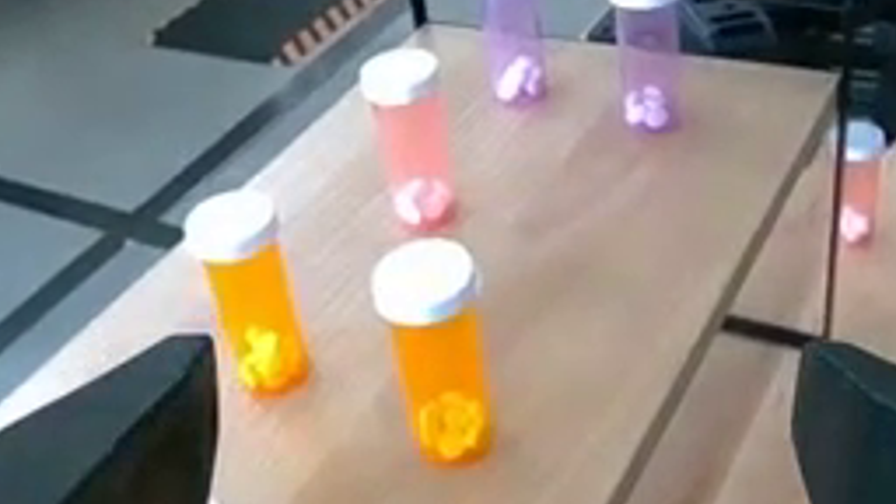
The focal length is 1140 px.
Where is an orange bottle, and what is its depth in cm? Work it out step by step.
Position in the image: (425, 274)
Opposite edges: (393, 356), (480, 347)
Span in pixels = sqrt((480 - 393)^2 + (356 - 347)^2) = 87 px
Physical span ≈ 2.3 cm
Distance = focal length * physical span / span in pixels = 1140 * 2.3 / 87 = 30.1 cm
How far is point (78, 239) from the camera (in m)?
2.25
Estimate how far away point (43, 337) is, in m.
2.01
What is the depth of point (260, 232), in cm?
32.4
